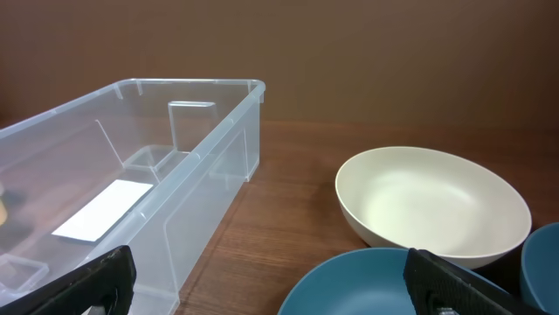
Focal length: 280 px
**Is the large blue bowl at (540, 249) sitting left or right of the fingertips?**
right

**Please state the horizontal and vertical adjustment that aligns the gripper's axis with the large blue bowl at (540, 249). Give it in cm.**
right 24.6 centimeters, then down 11.8 centimeters

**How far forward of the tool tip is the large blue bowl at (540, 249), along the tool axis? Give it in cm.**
about 13.3 centimeters

